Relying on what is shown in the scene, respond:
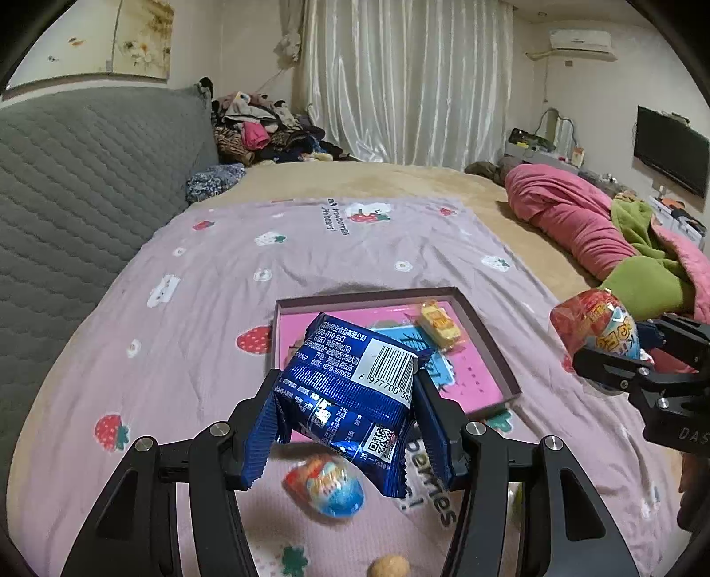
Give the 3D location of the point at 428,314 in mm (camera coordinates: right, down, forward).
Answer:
(117, 16, 403)

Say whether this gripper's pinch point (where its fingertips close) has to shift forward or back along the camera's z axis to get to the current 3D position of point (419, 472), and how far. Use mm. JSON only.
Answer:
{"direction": "forward", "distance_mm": 120}

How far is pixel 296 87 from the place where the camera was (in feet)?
6.125

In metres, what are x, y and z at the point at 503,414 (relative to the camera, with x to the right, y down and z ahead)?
(0.203, 0.146, 0.302)

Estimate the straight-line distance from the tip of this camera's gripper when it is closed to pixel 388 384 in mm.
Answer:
31

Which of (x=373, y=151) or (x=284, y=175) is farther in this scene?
(x=373, y=151)

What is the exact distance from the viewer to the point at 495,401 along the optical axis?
0.311m

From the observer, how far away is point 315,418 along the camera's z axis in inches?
3.75

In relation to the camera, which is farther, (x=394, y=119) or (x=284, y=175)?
(x=394, y=119)

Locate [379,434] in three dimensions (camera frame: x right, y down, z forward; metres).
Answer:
(0.010, 0.048, 0.093)

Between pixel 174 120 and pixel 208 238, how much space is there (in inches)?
31.69

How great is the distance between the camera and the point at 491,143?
237.7cm

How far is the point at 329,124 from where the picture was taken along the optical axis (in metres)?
2.024

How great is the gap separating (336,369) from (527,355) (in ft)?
1.295

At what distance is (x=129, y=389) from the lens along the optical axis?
281 mm

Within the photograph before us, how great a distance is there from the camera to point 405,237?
0.636 m

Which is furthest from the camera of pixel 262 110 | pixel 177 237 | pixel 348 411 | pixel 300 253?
pixel 262 110

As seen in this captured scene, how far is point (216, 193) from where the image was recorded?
3.243 ft

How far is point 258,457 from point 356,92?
8.555ft

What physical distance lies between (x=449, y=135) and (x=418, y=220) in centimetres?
230.5

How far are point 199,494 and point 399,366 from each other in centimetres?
8.5

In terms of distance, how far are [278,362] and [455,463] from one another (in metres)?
0.313

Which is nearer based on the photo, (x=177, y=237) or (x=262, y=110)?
(x=177, y=237)

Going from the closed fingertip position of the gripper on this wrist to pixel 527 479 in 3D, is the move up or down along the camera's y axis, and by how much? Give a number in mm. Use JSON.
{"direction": "down", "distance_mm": 20}

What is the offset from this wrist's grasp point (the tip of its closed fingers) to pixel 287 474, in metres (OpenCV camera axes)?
(-0.064, 0.137, 0.103)

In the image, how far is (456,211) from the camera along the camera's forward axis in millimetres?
811

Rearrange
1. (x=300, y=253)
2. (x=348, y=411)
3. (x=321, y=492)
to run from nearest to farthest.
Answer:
(x=348, y=411)
(x=321, y=492)
(x=300, y=253)
